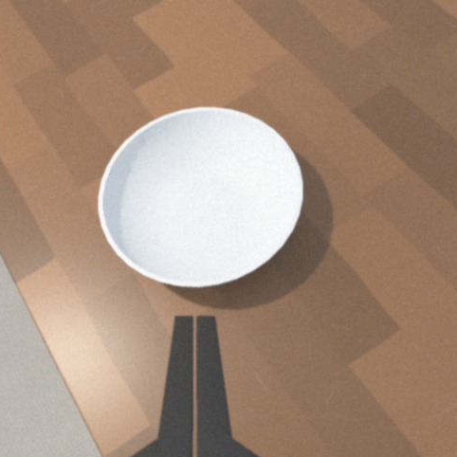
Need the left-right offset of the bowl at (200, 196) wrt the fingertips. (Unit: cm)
0.4 centimetres to the right
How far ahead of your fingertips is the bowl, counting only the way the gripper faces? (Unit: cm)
24.3 centimetres
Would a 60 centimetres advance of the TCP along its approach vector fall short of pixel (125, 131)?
No
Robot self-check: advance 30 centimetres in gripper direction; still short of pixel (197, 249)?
No
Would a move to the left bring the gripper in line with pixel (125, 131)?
Yes
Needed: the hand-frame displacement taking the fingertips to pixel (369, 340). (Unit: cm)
12.6 centimetres to the right, 10.6 centimetres down, 13.9 centimetres forward
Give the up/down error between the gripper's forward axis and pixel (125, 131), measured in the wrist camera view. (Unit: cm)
1.0 centimetres up
